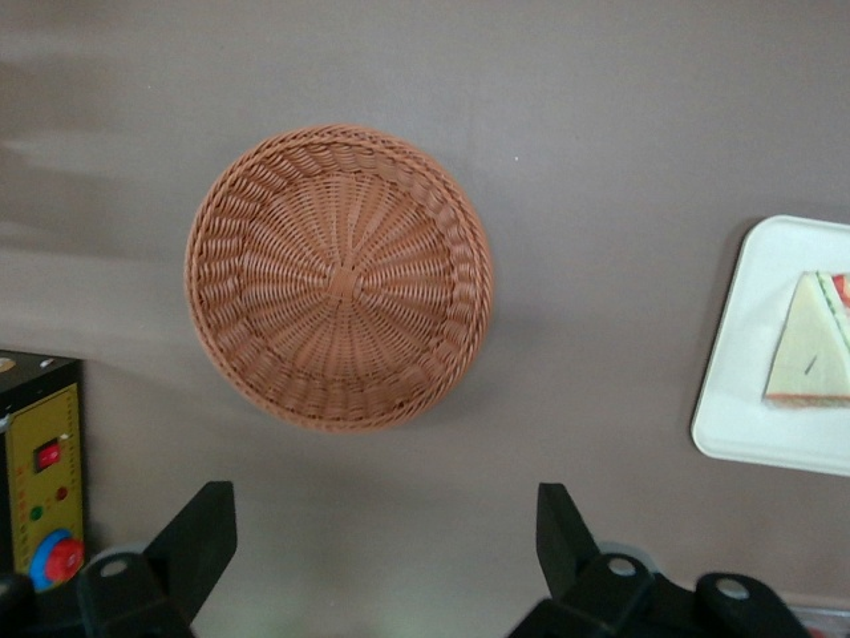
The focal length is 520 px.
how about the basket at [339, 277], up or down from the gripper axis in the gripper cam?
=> Up
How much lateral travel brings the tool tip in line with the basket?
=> 7.7 cm to the left
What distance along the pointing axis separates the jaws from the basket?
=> 37.6 cm
